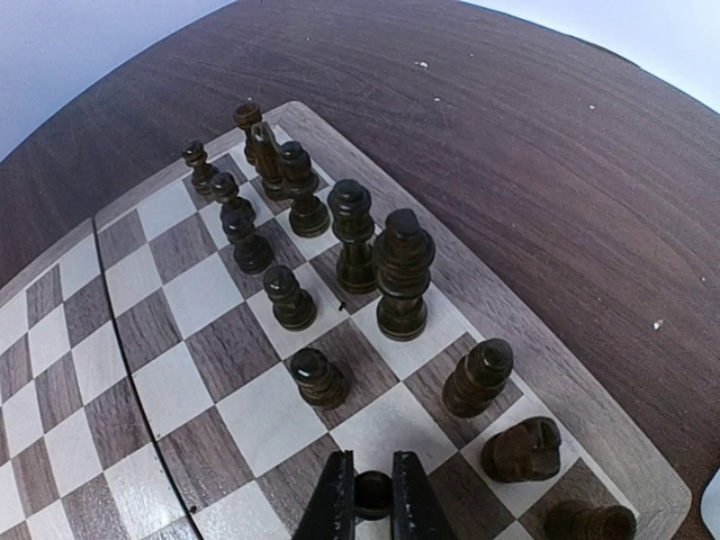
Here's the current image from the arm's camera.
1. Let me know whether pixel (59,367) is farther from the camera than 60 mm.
yes
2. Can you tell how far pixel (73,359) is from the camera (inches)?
around 5.3 in
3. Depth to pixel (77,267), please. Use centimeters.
around 16.3 cm
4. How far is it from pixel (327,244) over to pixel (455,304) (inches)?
around 2.2 in
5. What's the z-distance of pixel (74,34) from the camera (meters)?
around 0.328 m
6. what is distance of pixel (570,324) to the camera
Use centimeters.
around 15.4 cm
